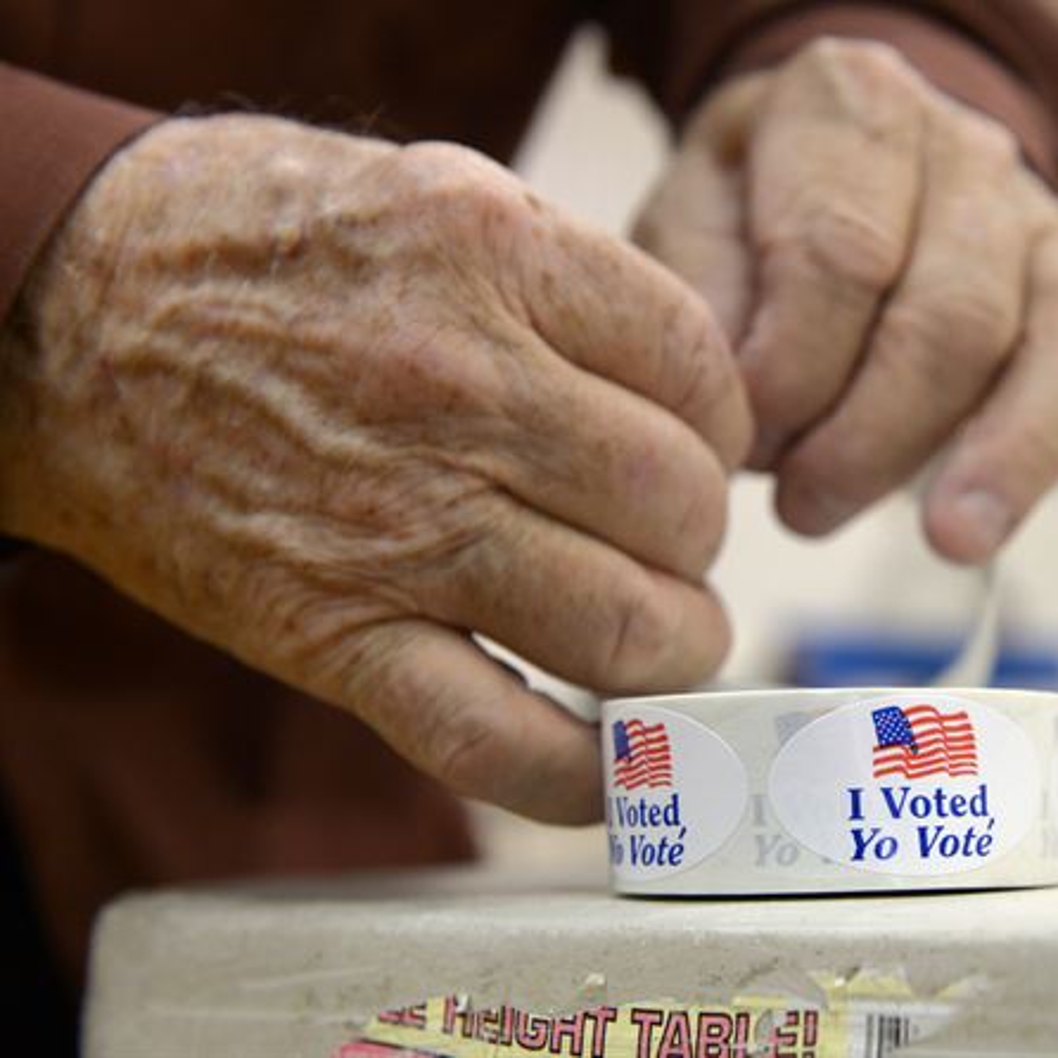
[request] the depth at the i voted sticker near (907,786)?
[reply] About 474 millimetres from the camera.
[request] Estimate the actual length of the i voted sticker near (907,786).
[reply] I'd put the i voted sticker near (907,786) at 52 millimetres.
